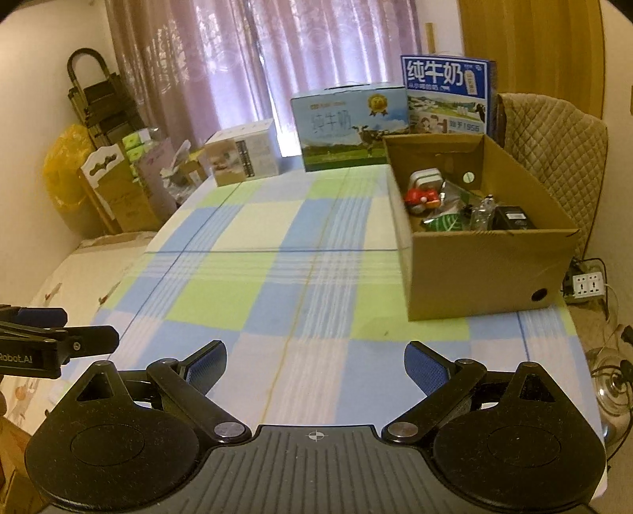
Check the photo: how much farther is the spot at (127,114) than the spot at (241,290)? A rough figure will do. It's 107 cm farther away.
Camera-wise, the spot at (273,389) or the spot at (251,244), which is closer? Going with the spot at (273,389).
14 cm — is the spot at (323,414) closer than that to the camera? (yes/no) No
What depth would a depth sensor at the camera report for the spot at (131,245)? A rough figure will do. Depth: 120 cm.
From the camera, how far is the spot at (353,53)? A rough figure will do. Around 121 cm.
How far is the spot at (131,245) from the spot at (127,114)? A rough figure will do. About 109 cm.
Not the pixel distance, the real one: how far is the spot at (353,53) from the spot at (273,389)? A rough figure will do. That's roughly 156 cm.
